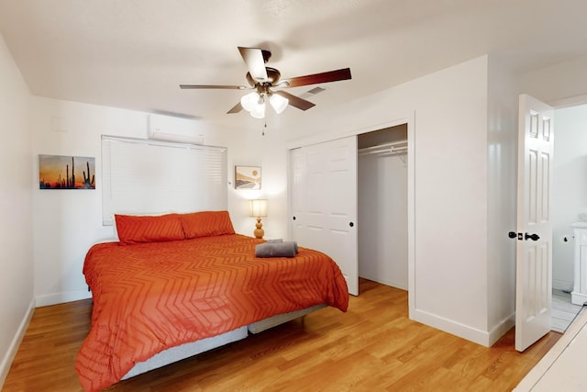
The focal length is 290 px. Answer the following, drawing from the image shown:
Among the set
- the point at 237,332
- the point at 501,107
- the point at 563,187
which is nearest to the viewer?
the point at 237,332

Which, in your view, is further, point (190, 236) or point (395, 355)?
point (190, 236)

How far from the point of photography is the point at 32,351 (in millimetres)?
2256

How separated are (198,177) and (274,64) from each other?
2342 millimetres

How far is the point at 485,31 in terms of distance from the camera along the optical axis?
2.00 m

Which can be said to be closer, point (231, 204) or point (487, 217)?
point (487, 217)

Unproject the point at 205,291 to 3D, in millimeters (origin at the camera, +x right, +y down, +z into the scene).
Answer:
(-575, 627, 1887)

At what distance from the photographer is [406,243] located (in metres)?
3.68

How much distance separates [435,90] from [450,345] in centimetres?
220

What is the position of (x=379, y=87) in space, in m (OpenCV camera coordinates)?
(0.89, -1.13, 2.99)

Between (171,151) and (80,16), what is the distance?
232 centimetres

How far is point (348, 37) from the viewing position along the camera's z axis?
6.75 feet

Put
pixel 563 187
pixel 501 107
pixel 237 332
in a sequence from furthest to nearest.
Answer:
pixel 563 187 > pixel 501 107 > pixel 237 332

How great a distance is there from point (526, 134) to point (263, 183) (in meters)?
3.49

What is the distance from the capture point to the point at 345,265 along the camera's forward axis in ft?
11.8

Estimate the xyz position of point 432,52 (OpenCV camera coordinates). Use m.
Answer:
(1.11, -1.14, 2.29)

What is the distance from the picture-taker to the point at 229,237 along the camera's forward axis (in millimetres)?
3643

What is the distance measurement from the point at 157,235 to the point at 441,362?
120 inches

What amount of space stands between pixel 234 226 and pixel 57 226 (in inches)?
85.3

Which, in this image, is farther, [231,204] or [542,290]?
[231,204]

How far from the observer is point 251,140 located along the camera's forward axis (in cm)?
477

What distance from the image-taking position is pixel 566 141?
3.56 metres

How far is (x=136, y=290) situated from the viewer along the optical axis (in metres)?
1.72
